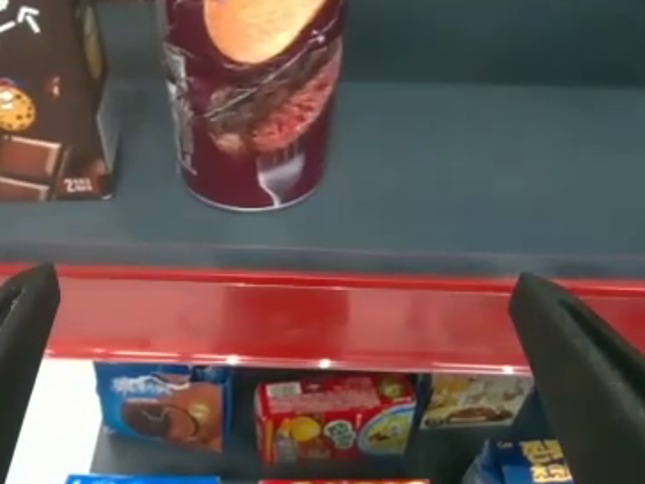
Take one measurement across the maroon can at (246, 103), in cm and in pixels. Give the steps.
Physical span ≈ 6.0 cm
Opposite edges: (173, 103), (333, 103)
Apparent span = 333 − 173 = 160 px
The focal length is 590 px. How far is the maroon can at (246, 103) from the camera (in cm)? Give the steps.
Depth = focal length × physical span ÷ apparent span = 590 × 6.0 ÷ 160 = 22.1 cm
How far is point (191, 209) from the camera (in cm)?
24.6
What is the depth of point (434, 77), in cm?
32.0
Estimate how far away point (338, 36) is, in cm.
20.6
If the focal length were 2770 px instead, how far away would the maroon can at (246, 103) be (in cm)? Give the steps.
Depth = focal length × physical span ÷ apparent span = 2770 × 6.0 ÷ 160 = 103.9 cm
